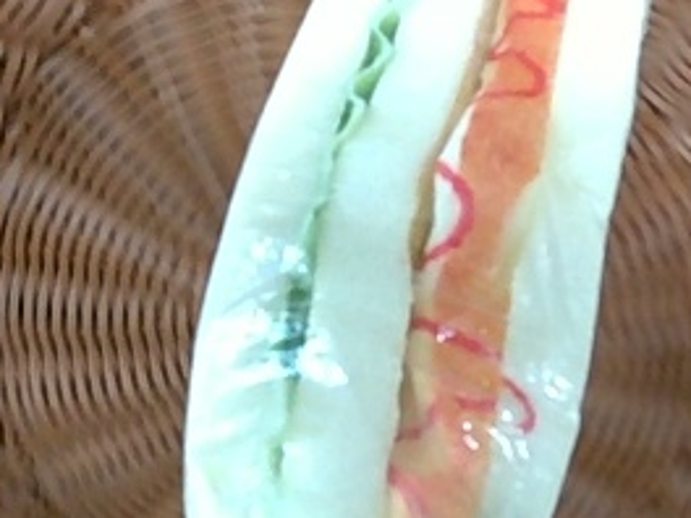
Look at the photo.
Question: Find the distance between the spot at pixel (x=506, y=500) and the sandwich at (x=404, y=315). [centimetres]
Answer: about 2.8 centimetres

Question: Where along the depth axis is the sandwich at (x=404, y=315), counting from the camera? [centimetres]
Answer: about 13.6 centimetres

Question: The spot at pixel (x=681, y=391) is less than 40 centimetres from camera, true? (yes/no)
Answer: yes

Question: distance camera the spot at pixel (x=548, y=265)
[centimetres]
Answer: about 13.8 centimetres

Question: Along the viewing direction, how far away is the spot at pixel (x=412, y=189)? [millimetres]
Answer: about 141 millimetres

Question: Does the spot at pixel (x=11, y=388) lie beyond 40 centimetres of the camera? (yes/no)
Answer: no

